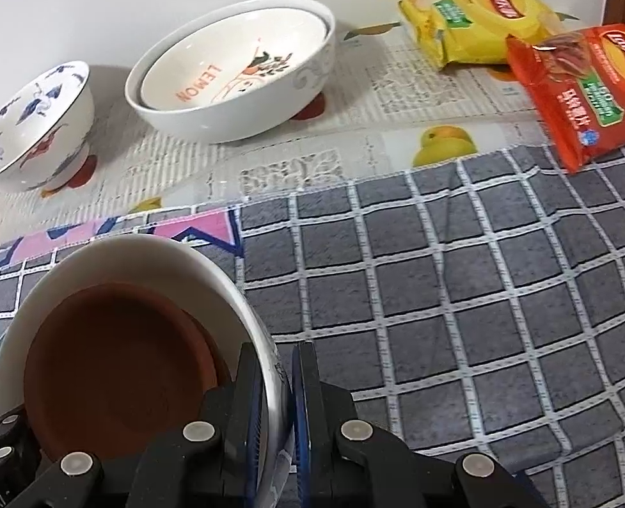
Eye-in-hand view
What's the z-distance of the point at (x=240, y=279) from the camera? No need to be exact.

Roughly 25 cm

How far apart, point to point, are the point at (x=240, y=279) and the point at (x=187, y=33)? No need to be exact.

Roughly 29 cm

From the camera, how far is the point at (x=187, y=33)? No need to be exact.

Roughly 36 cm

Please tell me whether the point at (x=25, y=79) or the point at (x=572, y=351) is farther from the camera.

The point at (x=25, y=79)

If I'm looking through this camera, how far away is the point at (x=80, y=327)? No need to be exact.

Roughly 12 cm

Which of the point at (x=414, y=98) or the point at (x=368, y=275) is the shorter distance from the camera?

The point at (x=368, y=275)

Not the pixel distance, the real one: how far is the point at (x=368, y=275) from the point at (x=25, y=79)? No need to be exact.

Roughly 48 cm

